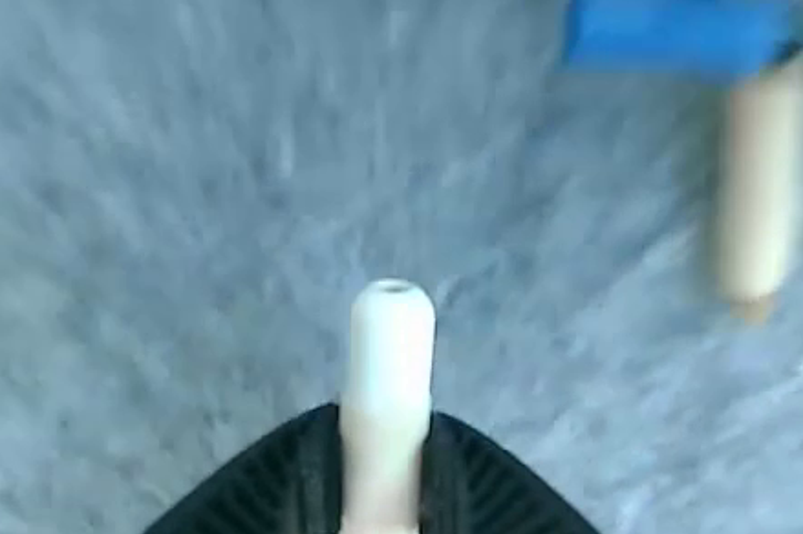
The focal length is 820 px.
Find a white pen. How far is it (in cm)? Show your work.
Position in the image: (386, 364)
Edge pixels: (345, 495), (418, 499)
Span in the image = √((418 - 345)² + (499 - 495)²) = 73 px
True span ≈ 1.1 cm
Distance from the camera = focal length · true span / span in the image = 820 · 1.1 / 73 = 12.4 cm
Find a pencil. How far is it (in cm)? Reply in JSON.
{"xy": [767, 183], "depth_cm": 12.5}
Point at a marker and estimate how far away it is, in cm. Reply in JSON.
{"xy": [675, 26], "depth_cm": 11.0}
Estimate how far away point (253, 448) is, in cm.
11.4
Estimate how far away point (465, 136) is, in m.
0.130
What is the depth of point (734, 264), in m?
0.131
